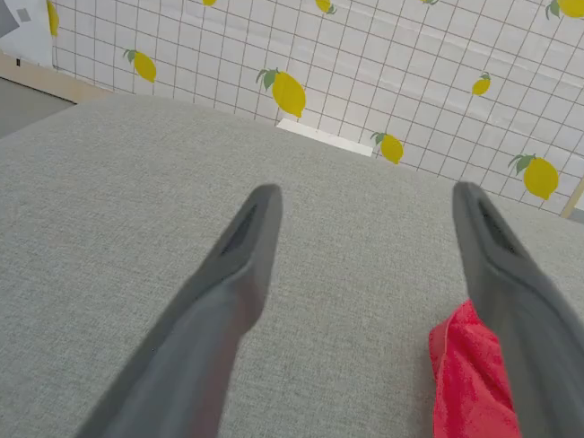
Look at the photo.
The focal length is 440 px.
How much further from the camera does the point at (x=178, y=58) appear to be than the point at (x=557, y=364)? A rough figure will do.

0.91 meters.

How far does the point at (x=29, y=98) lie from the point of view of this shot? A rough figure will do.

1.12 meters.

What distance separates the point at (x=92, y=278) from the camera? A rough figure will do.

0.27 meters.

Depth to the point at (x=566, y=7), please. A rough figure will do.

0.71 meters.

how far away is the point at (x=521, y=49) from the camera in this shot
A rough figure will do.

0.77 meters.

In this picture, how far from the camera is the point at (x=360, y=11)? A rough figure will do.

0.81 meters.

